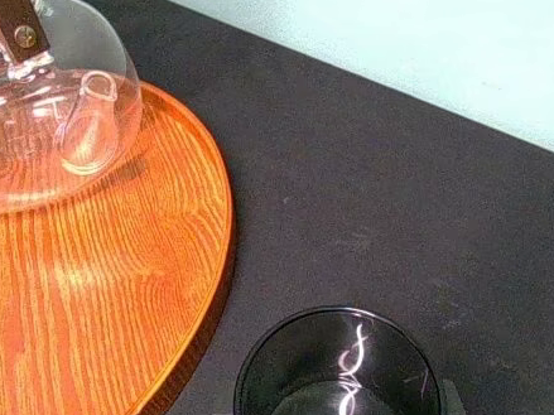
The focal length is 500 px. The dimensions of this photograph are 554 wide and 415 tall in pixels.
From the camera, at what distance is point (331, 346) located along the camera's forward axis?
182mm

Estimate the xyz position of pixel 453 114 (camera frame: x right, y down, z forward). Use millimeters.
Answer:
(121, -64, 337)

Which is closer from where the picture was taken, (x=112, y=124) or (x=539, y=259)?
(x=539, y=259)

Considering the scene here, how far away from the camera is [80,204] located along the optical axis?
0.297 m

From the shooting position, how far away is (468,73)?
1.066 feet

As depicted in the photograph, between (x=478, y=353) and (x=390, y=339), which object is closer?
(x=390, y=339)

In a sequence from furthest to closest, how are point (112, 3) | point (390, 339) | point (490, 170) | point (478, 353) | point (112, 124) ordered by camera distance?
point (112, 3)
point (490, 170)
point (112, 124)
point (478, 353)
point (390, 339)

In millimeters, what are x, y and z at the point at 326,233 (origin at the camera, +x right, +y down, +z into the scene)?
(27, 15, 271)

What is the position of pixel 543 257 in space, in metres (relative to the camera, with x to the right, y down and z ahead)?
(0.139, 0.026, 0.247)

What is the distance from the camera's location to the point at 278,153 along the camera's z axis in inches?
12.65

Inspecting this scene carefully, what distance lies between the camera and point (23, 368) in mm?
224

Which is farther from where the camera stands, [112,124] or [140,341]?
[112,124]

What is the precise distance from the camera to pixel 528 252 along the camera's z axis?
0.250 meters

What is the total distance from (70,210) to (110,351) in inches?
4.02

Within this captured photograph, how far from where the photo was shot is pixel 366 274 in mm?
249

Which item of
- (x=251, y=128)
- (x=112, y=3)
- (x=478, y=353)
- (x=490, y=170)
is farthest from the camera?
(x=112, y=3)

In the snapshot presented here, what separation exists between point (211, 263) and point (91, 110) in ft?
0.302

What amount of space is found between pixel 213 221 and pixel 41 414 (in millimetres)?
123

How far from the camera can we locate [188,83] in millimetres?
387

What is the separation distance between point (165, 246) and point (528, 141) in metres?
0.240

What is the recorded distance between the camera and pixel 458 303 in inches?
9.13

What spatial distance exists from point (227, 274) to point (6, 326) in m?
0.106
